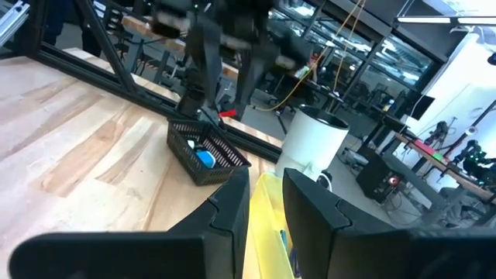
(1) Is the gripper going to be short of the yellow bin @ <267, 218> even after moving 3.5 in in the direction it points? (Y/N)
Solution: Y
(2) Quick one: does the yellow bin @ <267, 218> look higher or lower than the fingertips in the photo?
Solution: In the photo, the yellow bin @ <267, 218> appears lower than the fingertips.
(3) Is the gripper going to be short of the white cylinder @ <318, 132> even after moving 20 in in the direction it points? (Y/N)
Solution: N
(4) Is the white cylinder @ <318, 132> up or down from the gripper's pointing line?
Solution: Move down.
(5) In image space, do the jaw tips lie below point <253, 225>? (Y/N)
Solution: N.
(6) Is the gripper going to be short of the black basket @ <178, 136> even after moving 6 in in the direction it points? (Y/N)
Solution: Y
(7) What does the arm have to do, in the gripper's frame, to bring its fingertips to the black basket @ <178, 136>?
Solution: Shift 13.6 cm left, 10.1 cm down and 33.8 cm forward.
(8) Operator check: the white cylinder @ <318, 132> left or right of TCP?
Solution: I'd say right.
